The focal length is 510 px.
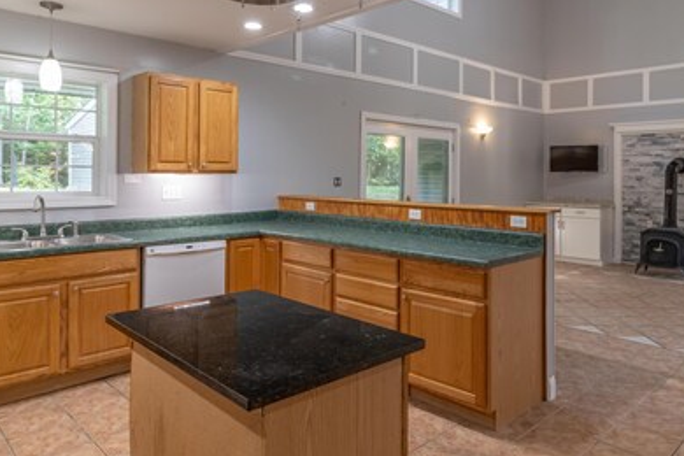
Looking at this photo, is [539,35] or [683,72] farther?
[539,35]

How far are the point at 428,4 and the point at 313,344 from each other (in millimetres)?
6013

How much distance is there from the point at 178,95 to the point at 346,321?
2.81 m

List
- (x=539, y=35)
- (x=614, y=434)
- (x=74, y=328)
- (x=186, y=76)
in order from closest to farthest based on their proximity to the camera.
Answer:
(x=614, y=434) → (x=74, y=328) → (x=186, y=76) → (x=539, y=35)

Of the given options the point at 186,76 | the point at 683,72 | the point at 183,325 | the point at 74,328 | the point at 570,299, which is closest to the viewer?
the point at 183,325

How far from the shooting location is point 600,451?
2525 mm

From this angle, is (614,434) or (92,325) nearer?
(614,434)

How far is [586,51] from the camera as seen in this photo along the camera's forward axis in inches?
311

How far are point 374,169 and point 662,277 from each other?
410 cm

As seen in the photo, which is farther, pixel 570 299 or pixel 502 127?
pixel 502 127

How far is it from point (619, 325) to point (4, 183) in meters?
5.06

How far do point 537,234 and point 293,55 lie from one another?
319cm

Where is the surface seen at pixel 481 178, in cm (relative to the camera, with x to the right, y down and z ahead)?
(207, -75, 738)

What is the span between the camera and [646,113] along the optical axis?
285 inches

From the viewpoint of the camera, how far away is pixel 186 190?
14.6ft

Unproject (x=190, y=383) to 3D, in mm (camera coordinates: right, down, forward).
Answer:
(-444, 454, 1593)

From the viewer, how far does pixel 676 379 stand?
11.0ft

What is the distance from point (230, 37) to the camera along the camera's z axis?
404 cm

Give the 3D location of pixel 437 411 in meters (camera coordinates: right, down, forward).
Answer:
(0.56, 1.04, 3.00)

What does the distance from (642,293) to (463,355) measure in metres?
4.07

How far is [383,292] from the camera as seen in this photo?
10.3 ft

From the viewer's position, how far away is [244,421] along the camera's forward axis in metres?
1.36

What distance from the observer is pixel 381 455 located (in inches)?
61.7
